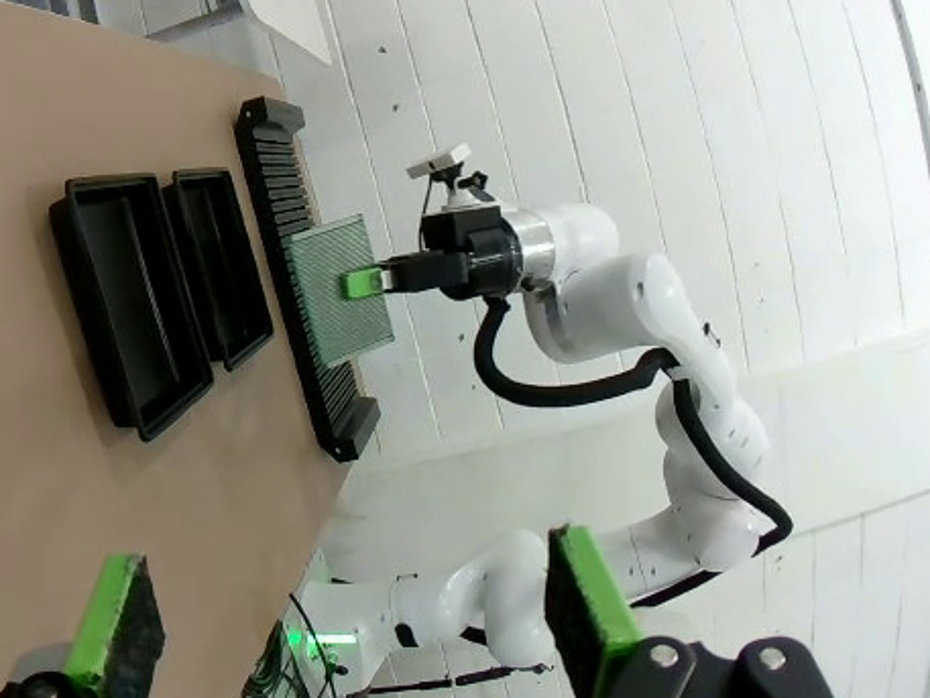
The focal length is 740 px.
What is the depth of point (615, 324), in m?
0.69
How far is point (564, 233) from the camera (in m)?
0.73
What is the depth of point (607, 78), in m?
1.92
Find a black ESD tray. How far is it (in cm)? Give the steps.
Location: (114, 237)
Opposite edges: (97, 177), (167, 423)
Size in pixels = √((167 − 97)² + (423 − 177)²) = 256 px
Physical size ≈ 19.0 cm
Depth = focal length × physical size ÷ size in pixels = 740 × 19.0 ÷ 256 = 54.9 cm
